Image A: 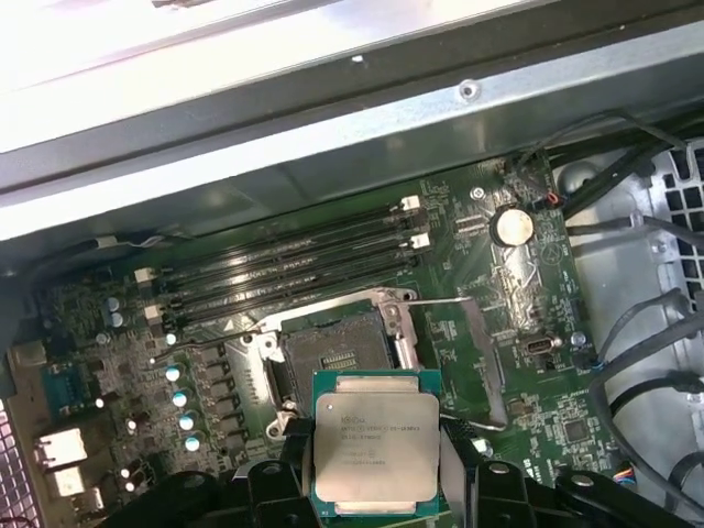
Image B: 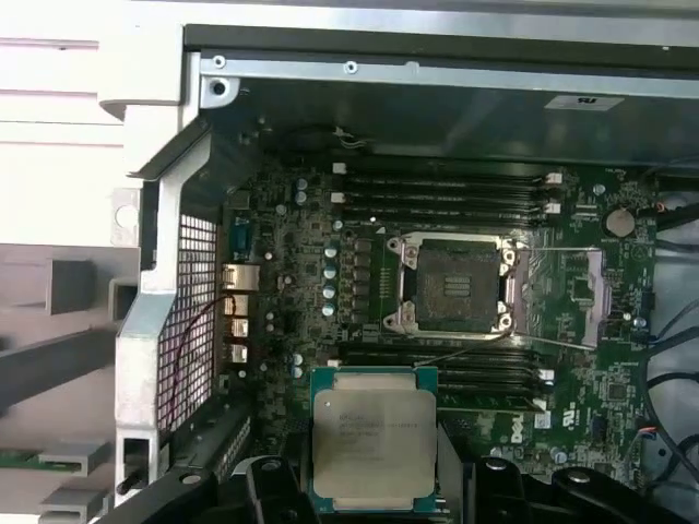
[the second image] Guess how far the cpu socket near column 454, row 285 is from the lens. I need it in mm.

Estimated at 312 millimetres.

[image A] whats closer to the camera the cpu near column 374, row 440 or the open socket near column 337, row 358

That would be the cpu.

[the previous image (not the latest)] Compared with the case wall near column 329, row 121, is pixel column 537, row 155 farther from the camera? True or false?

True.

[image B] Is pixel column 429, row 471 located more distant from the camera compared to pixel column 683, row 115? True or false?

False.

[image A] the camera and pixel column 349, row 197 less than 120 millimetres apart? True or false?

False.

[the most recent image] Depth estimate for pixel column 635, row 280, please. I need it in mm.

I'd estimate 313 millimetres.

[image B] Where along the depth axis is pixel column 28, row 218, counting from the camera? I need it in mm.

Close to 330 millimetres.

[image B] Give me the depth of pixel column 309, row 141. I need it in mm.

The depth is 286 millimetres.

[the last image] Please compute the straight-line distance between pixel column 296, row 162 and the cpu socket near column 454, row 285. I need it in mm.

I'd say 146 millimetres.

